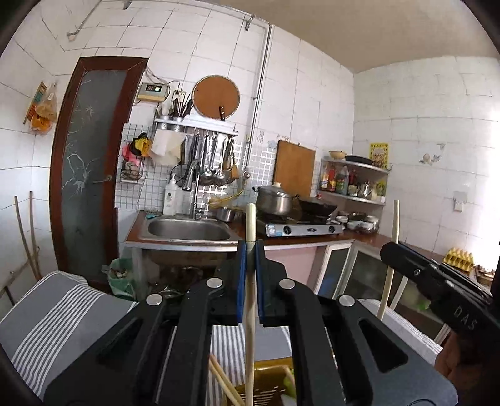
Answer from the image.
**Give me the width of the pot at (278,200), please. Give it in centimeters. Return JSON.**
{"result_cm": 24}

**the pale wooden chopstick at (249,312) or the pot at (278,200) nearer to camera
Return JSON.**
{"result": "pale wooden chopstick"}

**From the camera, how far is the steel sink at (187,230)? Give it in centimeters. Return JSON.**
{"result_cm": 105}

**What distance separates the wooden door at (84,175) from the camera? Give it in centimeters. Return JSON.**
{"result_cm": 100}

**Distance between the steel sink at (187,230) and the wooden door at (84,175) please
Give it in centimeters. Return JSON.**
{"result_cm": 90}

